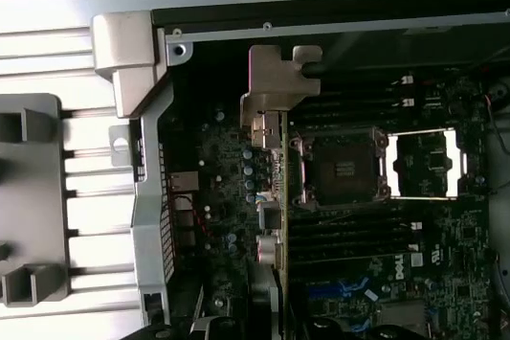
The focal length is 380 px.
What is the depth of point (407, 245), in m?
0.361
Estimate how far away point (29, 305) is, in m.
0.340
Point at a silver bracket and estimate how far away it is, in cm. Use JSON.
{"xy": [127, 47], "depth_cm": 20.5}
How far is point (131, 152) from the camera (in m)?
0.224
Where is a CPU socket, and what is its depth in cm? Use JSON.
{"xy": [342, 165], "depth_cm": 36.0}
